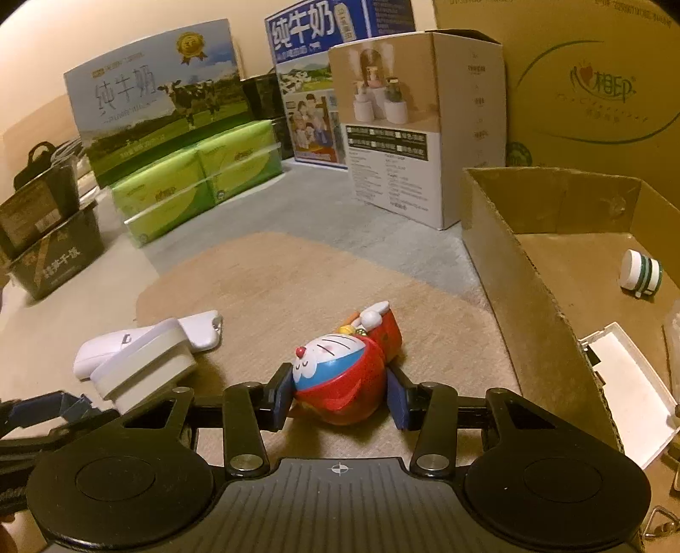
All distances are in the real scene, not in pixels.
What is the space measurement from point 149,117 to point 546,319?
1.674 feet

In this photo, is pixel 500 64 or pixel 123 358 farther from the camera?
pixel 500 64

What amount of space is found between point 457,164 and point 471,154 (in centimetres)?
2.5

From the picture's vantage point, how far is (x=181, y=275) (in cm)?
29.8

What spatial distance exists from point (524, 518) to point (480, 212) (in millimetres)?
192

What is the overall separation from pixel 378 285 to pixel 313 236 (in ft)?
0.34

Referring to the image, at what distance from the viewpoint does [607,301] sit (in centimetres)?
17.4

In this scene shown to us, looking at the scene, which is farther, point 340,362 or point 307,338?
point 307,338

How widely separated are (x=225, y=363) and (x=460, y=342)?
0.493 ft

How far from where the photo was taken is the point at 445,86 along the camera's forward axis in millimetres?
202

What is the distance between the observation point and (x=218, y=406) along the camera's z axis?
8.7cm

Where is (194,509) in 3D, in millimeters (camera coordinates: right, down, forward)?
(-24, 37, 41)

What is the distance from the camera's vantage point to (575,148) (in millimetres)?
236

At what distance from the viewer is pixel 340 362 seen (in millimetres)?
118

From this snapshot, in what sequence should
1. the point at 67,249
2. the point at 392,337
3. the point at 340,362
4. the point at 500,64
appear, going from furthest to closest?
the point at 67,249
the point at 500,64
the point at 392,337
the point at 340,362

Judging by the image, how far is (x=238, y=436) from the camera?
0.223 feet

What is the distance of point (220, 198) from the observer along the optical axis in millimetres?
432

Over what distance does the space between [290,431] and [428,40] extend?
278 mm

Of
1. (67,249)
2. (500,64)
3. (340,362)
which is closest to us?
(340,362)

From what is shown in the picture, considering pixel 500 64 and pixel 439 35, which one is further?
pixel 500 64

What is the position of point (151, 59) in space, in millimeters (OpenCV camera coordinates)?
(-270, -340, 305)

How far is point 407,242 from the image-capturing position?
273 mm

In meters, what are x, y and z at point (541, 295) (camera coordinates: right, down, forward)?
(0.086, 0.000, 0.115)
